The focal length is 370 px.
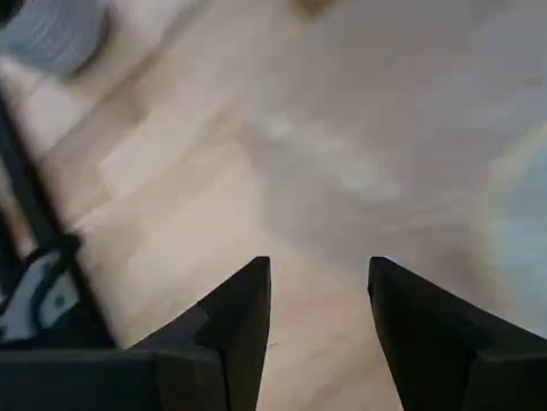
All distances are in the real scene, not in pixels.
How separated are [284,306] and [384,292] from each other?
6.34 inches

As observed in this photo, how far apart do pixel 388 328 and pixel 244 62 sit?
0.244 meters

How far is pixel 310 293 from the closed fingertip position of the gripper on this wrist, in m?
0.135

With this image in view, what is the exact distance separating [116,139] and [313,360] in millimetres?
241

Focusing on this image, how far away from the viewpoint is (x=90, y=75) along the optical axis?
1.144 ft

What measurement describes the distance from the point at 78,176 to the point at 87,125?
0.155 ft

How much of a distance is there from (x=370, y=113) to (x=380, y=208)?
63 millimetres

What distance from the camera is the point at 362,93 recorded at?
0.243 m

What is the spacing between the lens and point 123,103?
0.327m

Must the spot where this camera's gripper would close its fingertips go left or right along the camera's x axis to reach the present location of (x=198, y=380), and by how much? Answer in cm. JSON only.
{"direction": "left", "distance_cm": 2.5}

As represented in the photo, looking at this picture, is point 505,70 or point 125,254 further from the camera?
point 125,254

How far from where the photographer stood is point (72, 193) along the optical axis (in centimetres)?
33.5

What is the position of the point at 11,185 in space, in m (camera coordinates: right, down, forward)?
(-0.238, -0.018, 0.345)

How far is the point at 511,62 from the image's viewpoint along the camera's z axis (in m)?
0.210

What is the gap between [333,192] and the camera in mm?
241

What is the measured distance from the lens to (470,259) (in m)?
0.205

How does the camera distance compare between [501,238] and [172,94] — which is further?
[172,94]

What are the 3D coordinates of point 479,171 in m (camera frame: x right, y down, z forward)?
(0.120, -0.020, 0.209)

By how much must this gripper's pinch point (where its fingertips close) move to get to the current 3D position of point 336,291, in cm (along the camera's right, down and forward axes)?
(2.5, 3.4, 12.3)

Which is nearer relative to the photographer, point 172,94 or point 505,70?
point 505,70

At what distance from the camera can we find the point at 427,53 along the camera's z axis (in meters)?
0.229

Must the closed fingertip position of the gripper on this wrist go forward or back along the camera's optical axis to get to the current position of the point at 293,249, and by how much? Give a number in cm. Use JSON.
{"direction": "forward", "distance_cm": 13.8}

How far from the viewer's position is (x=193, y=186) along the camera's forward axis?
28.5cm

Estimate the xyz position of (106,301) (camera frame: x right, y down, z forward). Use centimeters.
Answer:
(-13.4, 7.8, 30.2)

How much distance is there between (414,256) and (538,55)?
0.446 ft
